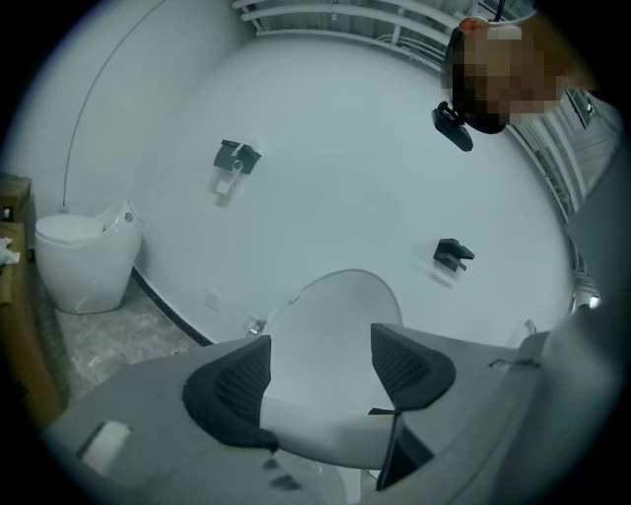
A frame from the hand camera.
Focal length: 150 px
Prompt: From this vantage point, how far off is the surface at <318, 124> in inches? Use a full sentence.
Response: Relative to the camera, the surface at <318, 124> sits at a depth of 23.3 inches.

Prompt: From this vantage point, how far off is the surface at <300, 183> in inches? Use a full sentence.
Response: The distance between the camera and the surface at <300, 183> comes out to 23.8 inches.

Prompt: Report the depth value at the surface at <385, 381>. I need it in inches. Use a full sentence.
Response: The distance between the camera and the surface at <385, 381> comes out to 2.7 inches.

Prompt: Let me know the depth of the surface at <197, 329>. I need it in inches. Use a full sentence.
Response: From the lens, the surface at <197, 329> is about 25.4 inches away.

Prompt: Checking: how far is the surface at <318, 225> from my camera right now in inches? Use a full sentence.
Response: Along the camera's viewing axis, the surface at <318, 225> is 23.9 inches out.

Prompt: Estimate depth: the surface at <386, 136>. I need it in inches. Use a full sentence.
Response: The surface at <386, 136> lies at roughly 22.7 inches from the camera.

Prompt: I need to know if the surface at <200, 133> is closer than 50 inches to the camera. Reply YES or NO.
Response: YES.

